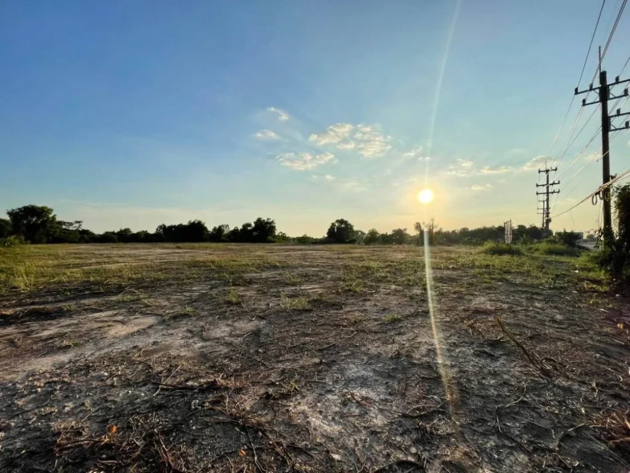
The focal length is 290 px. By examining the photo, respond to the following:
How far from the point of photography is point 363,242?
34.8m

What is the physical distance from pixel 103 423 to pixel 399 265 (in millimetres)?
7654

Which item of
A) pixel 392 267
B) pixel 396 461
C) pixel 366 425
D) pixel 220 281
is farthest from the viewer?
pixel 392 267

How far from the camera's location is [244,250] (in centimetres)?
1623

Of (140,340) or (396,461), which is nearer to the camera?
(396,461)

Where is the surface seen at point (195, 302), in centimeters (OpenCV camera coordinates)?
(-169, 93, 405)

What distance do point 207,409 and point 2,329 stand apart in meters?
3.02

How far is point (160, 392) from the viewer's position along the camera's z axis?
180 cm

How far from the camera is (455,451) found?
1.34 metres

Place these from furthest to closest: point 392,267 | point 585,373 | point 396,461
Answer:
1. point 392,267
2. point 585,373
3. point 396,461

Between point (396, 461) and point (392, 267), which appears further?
point (392, 267)

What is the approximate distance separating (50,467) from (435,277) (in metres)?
6.23

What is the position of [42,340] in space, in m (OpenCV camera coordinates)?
(-2.55, 0.97, 2.68)

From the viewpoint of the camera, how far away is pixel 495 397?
1748 mm

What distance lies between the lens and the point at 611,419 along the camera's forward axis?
1.55 meters

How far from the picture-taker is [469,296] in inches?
174

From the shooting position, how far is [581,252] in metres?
13.6

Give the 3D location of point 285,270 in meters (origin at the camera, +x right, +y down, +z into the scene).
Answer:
(-0.74, 0.87, 7.30)

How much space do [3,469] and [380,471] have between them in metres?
1.61

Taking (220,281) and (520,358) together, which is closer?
(520,358)

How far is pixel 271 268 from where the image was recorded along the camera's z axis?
7621 mm

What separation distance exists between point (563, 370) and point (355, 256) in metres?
10.0

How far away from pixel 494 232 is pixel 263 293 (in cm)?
3986
